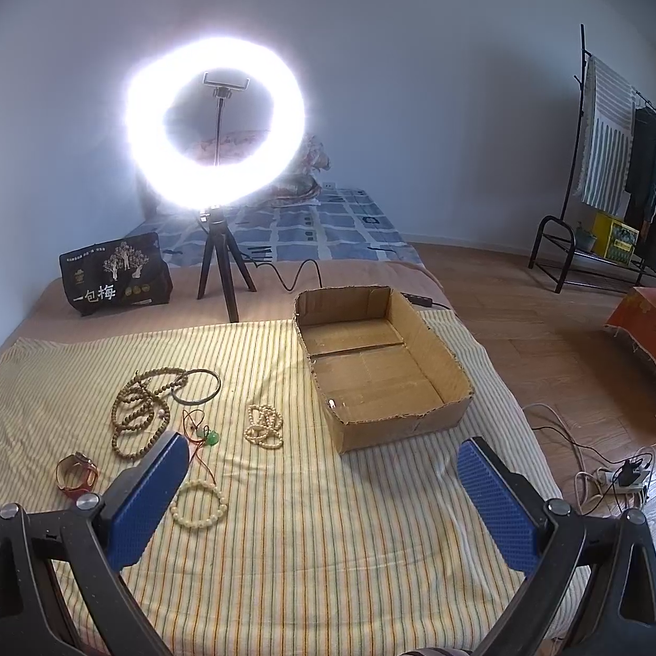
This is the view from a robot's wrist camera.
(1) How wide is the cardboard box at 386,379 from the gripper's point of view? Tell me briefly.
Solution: Close to 7.1in.
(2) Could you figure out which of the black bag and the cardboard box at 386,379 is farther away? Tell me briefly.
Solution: That's the black bag.
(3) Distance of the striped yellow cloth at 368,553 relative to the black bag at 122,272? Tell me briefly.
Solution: Around 24.0in, point to point.
